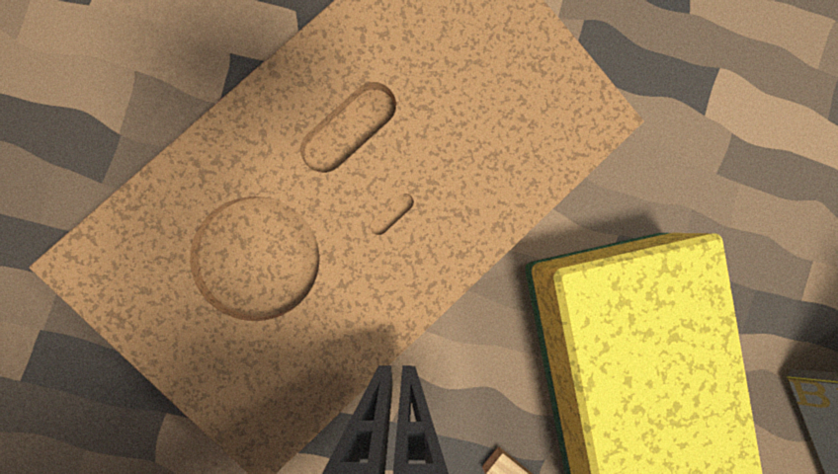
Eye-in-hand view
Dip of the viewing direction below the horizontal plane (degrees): 84
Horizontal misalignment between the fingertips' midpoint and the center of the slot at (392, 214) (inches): 2
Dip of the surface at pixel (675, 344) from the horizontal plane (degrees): 0
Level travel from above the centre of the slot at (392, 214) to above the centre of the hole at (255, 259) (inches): 2
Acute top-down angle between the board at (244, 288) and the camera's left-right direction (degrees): 43
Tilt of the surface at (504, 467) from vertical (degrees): 90
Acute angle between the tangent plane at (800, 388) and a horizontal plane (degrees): 61
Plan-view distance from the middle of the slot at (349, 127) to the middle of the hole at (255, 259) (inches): 2
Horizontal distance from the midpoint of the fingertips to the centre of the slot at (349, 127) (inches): 3
